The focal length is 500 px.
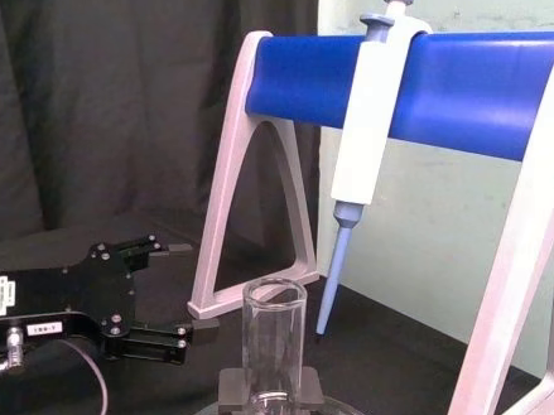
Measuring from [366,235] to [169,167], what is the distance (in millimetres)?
382

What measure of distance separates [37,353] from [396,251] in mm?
636

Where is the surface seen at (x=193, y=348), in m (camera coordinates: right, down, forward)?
(-0.078, 0.133, 0.456)

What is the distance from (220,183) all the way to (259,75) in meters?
0.107

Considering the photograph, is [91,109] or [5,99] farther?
[91,109]

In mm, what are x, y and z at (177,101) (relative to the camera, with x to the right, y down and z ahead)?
(-155, -164, 765)

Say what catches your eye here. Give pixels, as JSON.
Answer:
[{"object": "test tube", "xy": [273, 343]}]

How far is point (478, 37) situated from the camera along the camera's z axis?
308mm

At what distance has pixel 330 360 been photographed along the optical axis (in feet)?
1.485

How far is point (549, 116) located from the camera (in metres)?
0.264

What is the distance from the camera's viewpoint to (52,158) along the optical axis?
27.41 inches

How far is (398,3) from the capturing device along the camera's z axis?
0.321m

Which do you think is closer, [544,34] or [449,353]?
[544,34]

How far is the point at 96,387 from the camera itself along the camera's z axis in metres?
0.393

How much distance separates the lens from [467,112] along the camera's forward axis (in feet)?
1.005

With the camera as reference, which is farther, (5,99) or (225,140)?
(5,99)

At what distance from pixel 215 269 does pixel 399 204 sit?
0.456 meters

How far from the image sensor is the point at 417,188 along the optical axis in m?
0.837
